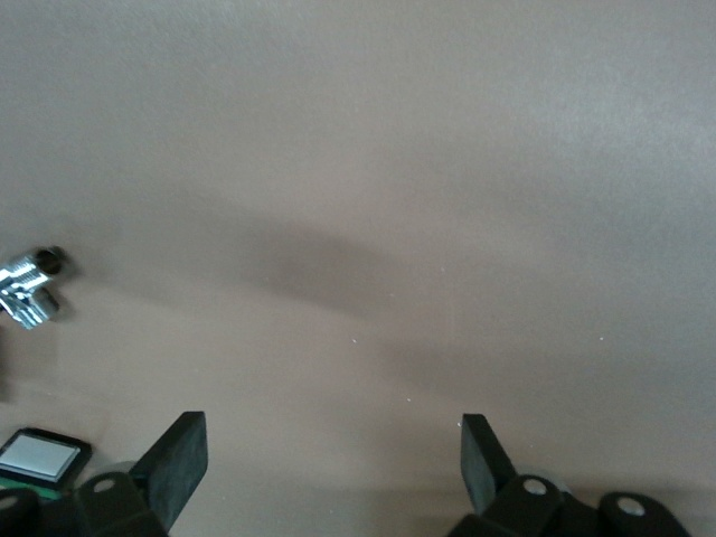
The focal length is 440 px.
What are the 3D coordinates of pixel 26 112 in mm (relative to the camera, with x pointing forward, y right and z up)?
(206, -161, 77)

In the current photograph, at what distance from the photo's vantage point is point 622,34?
0.176 m

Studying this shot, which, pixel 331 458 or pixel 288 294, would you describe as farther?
pixel 331 458

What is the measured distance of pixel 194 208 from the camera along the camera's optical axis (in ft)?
0.721

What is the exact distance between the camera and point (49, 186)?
0.220 m

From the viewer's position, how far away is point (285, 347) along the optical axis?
24.9 cm

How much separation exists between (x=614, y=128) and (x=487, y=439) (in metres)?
0.150

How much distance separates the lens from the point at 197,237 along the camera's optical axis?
22.6cm

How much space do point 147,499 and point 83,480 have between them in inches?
10.18

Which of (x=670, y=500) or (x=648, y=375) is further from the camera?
(x=670, y=500)

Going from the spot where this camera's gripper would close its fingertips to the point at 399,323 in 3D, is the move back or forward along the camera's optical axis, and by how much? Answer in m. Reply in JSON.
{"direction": "forward", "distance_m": 0.073}

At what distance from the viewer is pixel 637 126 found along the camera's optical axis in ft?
0.622

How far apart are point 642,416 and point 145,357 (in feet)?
0.973

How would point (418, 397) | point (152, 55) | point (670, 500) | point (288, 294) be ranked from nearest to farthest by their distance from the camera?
point (152, 55) → point (288, 294) → point (418, 397) → point (670, 500)

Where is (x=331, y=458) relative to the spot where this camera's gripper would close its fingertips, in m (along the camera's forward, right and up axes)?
(0.117, -0.009, -0.058)

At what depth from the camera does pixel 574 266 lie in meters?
0.217

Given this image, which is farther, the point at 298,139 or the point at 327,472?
the point at 327,472

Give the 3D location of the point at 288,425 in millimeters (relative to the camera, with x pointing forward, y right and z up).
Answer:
(273, -46, -96)

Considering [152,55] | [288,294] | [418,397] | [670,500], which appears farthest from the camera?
[670,500]

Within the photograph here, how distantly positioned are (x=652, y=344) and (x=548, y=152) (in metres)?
0.123

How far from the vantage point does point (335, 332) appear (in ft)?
0.797

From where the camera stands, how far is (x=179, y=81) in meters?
0.195

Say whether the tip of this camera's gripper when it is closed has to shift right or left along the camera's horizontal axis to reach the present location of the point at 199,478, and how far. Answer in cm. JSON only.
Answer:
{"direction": "left", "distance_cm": 4.4}

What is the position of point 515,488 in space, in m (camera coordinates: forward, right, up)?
(0.104, 0.037, -0.052)

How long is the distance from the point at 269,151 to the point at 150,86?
0.060 metres

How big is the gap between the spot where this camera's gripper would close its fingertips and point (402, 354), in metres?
0.090
